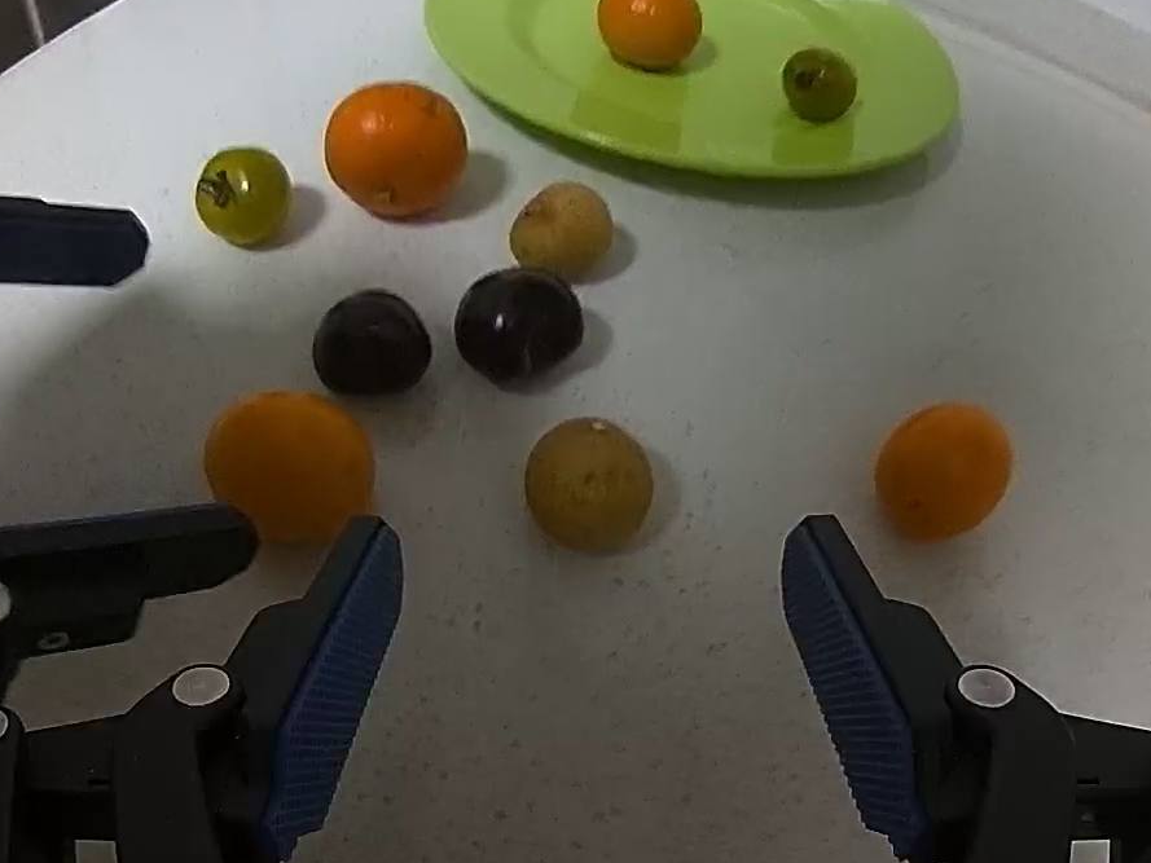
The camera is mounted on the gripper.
1. Next: the green tomato or the brown fruit at column 588, row 481, which is closer to the camera?
The brown fruit
2. What's the depth of the small green fruit at column 817, row 83 in this frame? Round it.
Approx. 11 in
3. Please estimate how far the brown fruit at column 588, row 481 lies from the green plate at column 905, row 100. Round it.
Approx. 8 in
4. Looking at this photo, what's the depth of the orange? Round it.
Approx. 6 in
5. Quick check: width of the brown fruit at column 588, row 481? Round it.
Approx. 1 in
